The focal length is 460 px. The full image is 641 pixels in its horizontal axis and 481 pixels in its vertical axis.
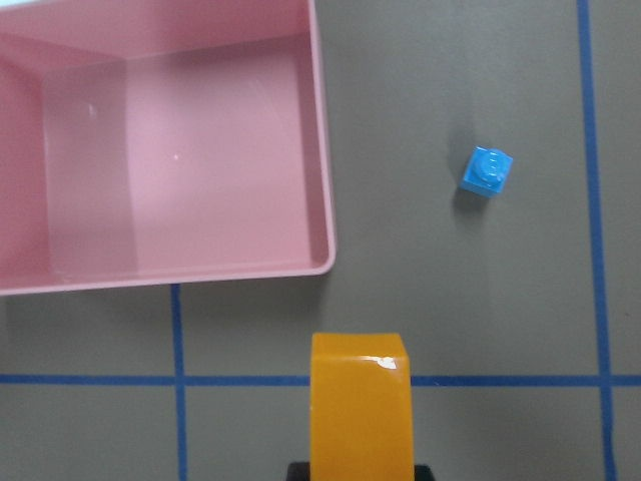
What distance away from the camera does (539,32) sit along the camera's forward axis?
0.419 m

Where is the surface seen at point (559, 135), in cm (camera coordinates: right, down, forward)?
(21.3, -9.2, 41.4)

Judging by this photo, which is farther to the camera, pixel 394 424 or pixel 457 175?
pixel 457 175

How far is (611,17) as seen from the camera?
41.0 centimetres

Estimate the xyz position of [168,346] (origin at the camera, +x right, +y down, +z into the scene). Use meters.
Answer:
(-0.152, 0.107, 0.461)

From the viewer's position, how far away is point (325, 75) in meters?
0.446

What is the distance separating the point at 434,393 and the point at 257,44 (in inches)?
14.70

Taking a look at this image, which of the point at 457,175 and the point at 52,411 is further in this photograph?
the point at 52,411

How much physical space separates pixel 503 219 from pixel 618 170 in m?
0.106

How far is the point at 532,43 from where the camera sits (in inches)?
16.53

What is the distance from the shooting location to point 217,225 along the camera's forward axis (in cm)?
45.7

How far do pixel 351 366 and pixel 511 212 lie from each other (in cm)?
32.8

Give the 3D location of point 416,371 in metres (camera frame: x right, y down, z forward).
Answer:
(0.087, 0.121, 0.425)

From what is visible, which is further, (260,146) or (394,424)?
(260,146)

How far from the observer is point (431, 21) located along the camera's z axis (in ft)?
1.423

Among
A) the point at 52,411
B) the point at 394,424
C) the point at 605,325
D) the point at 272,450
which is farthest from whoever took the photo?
the point at 52,411

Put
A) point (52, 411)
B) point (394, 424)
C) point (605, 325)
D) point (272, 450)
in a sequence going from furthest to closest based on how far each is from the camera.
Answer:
1. point (52, 411)
2. point (272, 450)
3. point (605, 325)
4. point (394, 424)

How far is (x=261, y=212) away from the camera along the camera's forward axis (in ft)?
1.478

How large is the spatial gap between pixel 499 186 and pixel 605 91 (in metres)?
0.139

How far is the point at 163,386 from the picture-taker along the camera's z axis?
46.0cm

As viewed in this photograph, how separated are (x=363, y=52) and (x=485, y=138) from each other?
0.141 meters

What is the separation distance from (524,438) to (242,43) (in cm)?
45.4

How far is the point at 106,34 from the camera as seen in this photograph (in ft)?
1.431
